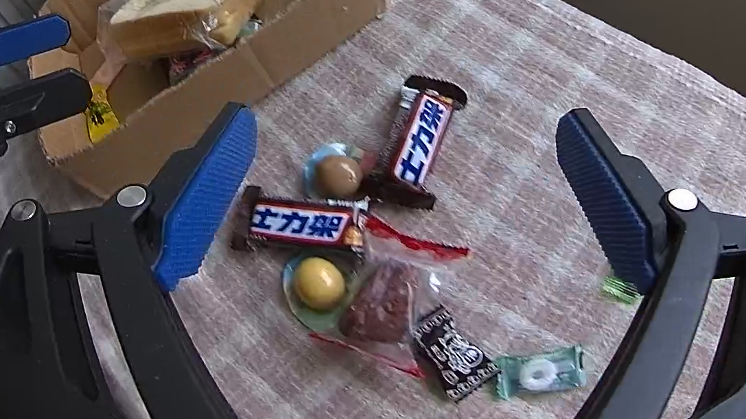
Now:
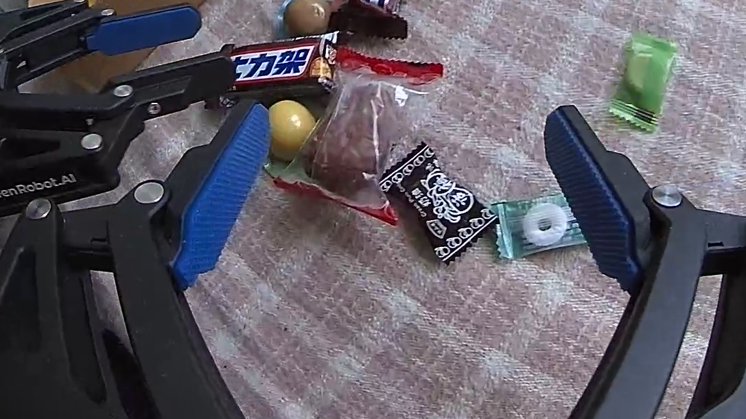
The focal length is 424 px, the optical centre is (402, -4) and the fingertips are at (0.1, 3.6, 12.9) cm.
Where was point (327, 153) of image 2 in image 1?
[365, 324]
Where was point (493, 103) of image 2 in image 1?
[505, 276]
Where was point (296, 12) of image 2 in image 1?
[328, 171]
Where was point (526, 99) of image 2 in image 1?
[533, 274]
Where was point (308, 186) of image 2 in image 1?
[342, 344]
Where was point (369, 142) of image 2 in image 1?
[403, 318]
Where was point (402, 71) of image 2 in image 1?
[430, 249]
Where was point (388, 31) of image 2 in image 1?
[416, 204]
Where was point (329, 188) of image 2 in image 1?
[360, 347]
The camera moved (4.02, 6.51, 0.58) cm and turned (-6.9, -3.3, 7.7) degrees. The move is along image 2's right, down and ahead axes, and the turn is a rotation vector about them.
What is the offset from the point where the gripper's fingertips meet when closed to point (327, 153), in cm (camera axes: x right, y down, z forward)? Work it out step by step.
Same point in image 1: (365, 324)
Lens distortion: noticeable, but triangulation still works here
Corrected for the turn = (365, 324) rotated by (6.9, 3.3, -7.7) degrees = (429, 249)
Shift in x = 429 - 327 = 102 px
Pixels from centre = 429 - 402 = 27 px
Depth = (focal length * move right - pixels from centre * move ahead) / shift = (424 * 4.02 - 27 * 0.58) / 102 = (1704.48 - 15.66) / 102 = 1688.82 / 102 = 16.6 cm
Right of the camera ~ -3.1 cm
Down from the camera ~ 6.5 cm
Offset = (right, down, depth) - fingertips = (-3.1, 6.5, 16.6) - (0.1, 3.6, 12.9) = (-3.2, 2.9, 3.7) cm
Between the fingers? no
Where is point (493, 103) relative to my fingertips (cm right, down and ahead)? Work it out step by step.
Same point in image 1: (505, 276)
Lens distortion: too large to triangulate
Depth ~ 18.6 cm
Right of the camera ~ 4.1 cm
Down from the camera ~ 4.9 cm
Offset = (right, down, depth) - fingertips = (4.1, 4.9, 18.6) - (0.1, 3.6, 12.9) = (4.0, 1.3, 5.7) cm
Between the fingers? no
